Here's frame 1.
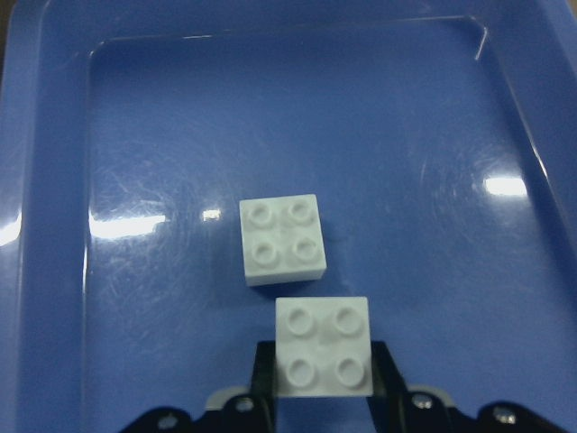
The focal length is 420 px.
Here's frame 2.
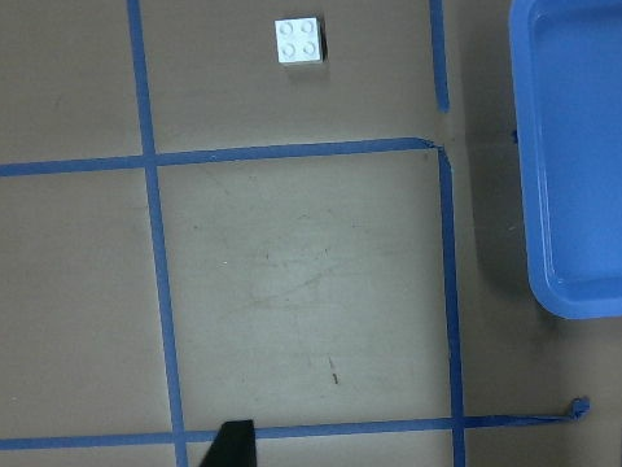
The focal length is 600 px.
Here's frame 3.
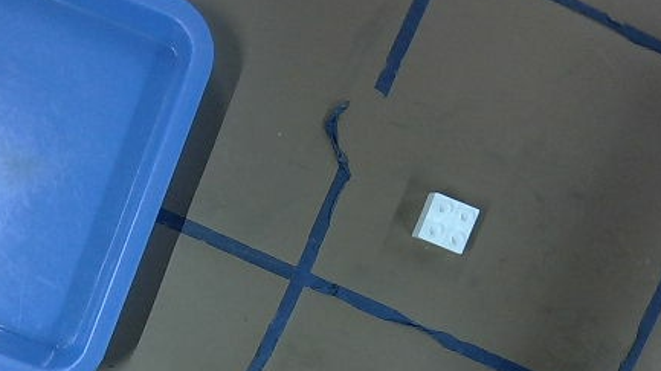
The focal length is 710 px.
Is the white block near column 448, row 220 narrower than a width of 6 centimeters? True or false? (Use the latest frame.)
true

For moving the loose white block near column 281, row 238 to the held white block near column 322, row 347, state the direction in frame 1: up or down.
down

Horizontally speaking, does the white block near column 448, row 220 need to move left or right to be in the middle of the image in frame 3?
left

